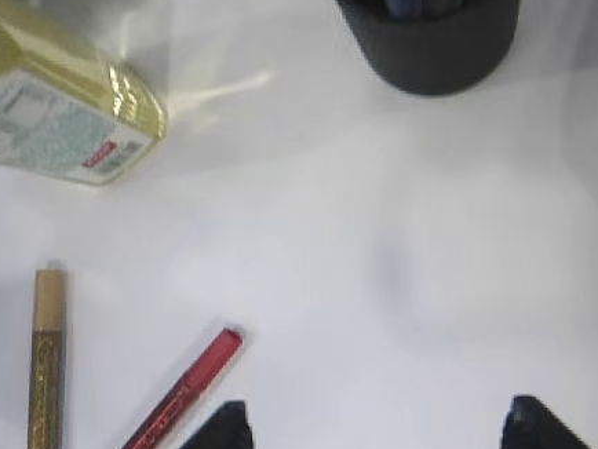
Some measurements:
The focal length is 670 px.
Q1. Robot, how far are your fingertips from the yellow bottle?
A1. 20.8 cm

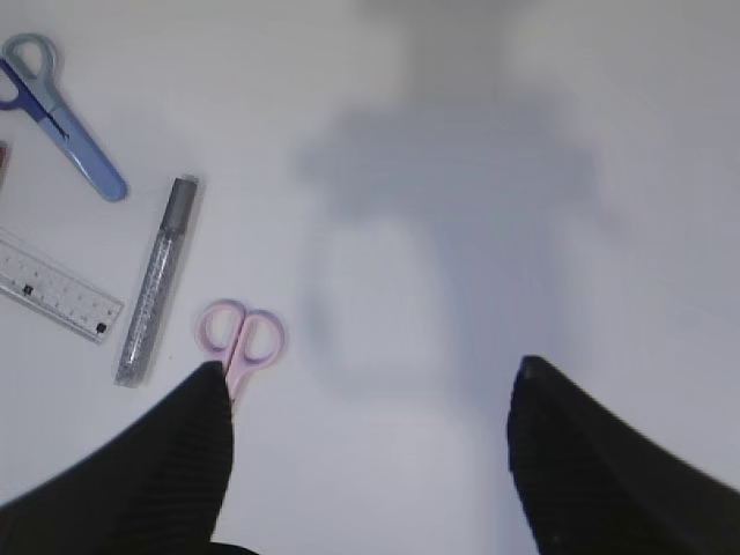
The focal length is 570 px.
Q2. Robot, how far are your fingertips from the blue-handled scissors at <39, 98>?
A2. 33.1 cm

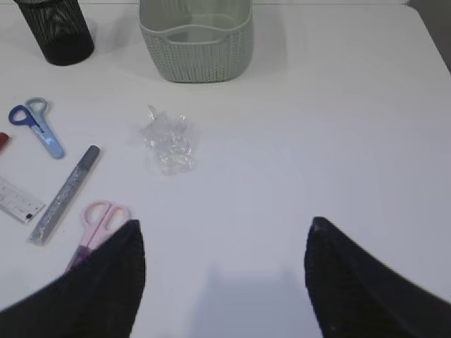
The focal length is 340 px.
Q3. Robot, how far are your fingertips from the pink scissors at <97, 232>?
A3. 28.9 cm

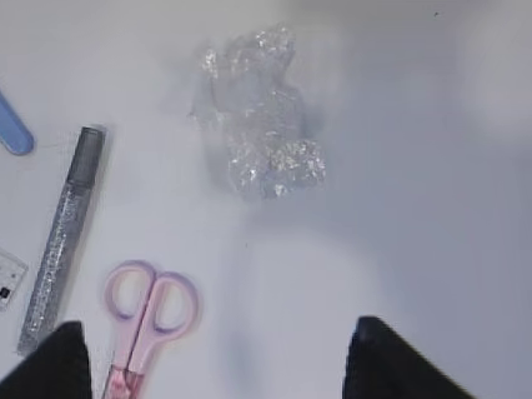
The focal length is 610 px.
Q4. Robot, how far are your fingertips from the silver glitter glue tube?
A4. 23.1 cm

